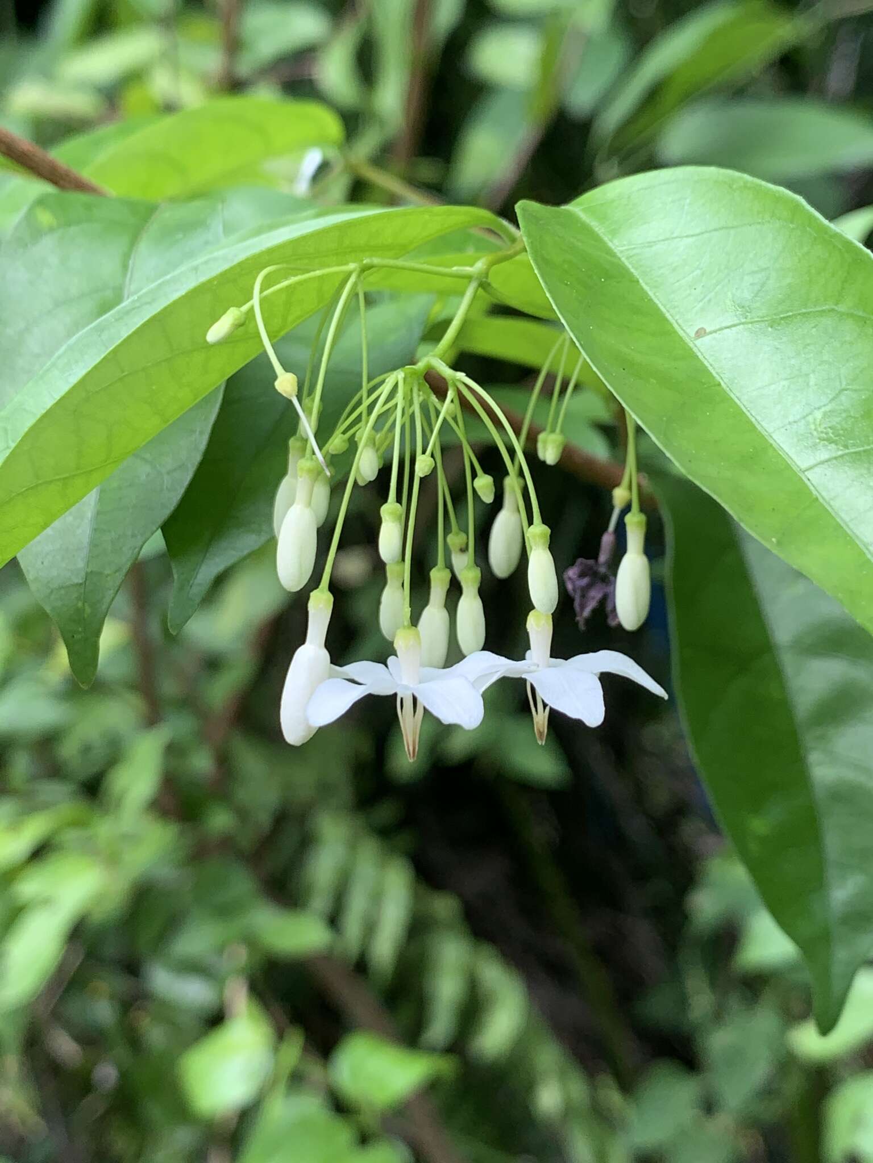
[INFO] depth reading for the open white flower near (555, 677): 11 cm.
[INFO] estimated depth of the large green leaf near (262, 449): 11 cm.
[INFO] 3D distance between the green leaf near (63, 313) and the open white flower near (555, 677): 5 cm.
